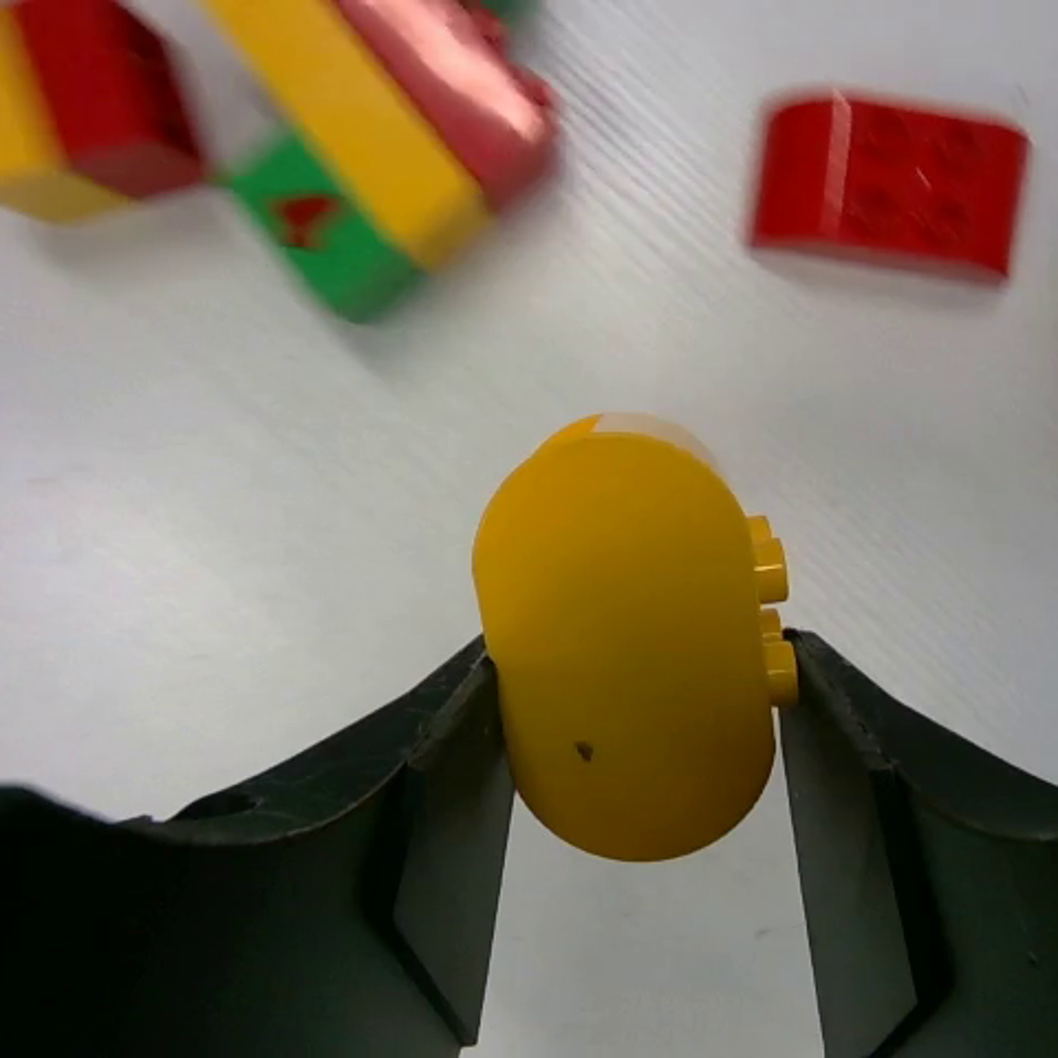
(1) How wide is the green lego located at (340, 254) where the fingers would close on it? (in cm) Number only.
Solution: 1.6
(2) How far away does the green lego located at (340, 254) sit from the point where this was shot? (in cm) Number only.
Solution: 16.2
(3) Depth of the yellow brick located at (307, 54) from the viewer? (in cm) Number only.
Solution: 15.3
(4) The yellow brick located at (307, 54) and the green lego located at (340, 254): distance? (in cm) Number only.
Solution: 3.5
